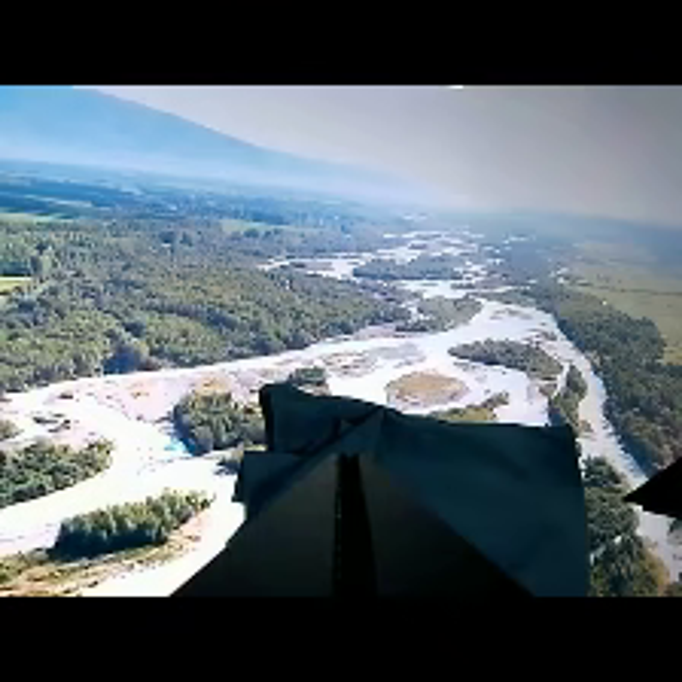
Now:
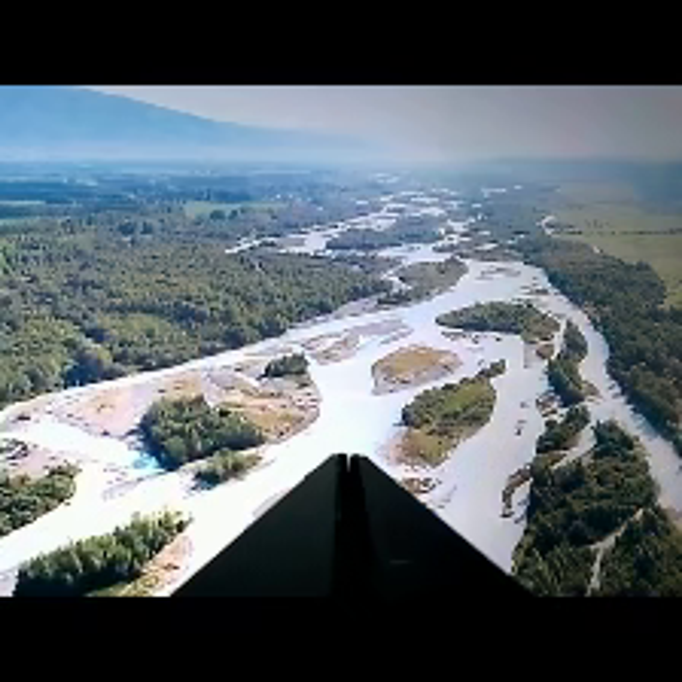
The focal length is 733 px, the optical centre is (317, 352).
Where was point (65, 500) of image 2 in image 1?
[102, 470]
